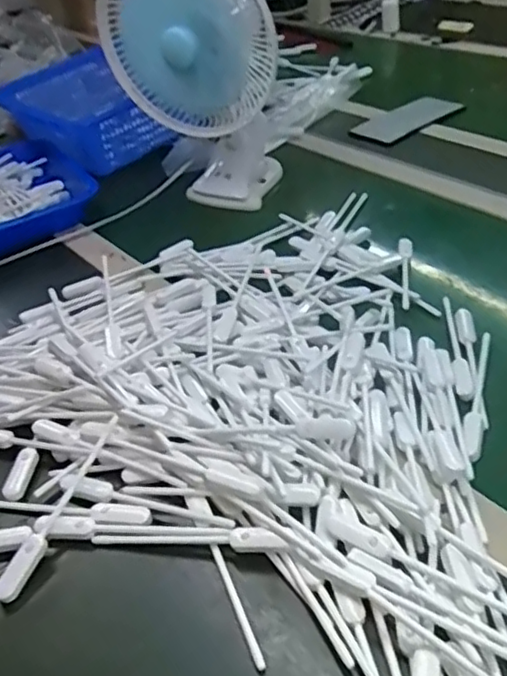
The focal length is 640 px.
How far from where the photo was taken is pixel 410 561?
0.401 m

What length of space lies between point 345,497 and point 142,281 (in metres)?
0.348

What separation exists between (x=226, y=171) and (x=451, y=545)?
584 millimetres

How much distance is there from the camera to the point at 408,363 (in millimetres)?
555

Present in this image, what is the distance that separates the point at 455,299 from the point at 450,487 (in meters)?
0.229

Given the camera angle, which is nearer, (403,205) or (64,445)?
(64,445)

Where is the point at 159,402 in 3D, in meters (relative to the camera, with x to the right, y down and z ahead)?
(-0.075, 0.051, 0.518)

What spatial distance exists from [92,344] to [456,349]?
1.079 ft

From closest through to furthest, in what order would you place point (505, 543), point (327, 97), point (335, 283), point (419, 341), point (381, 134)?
point (505, 543), point (419, 341), point (335, 283), point (381, 134), point (327, 97)

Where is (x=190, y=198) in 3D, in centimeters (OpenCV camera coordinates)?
(-8.5, -18.9, 85.8)

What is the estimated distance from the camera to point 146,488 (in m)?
0.474

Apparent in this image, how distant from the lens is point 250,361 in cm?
57.1

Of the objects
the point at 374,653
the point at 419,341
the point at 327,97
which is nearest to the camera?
the point at 374,653

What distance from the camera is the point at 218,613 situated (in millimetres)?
407

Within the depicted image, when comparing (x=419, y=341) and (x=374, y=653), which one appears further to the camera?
(x=419, y=341)

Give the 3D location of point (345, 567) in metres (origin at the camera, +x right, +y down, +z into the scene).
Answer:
(0.056, 0.139, 0.393)

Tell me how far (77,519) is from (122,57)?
551mm

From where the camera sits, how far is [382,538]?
40.5cm

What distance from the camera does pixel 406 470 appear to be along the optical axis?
1.513 ft

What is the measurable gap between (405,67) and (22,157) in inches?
35.99

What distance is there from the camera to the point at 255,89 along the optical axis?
2.525ft

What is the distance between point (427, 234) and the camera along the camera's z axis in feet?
2.533
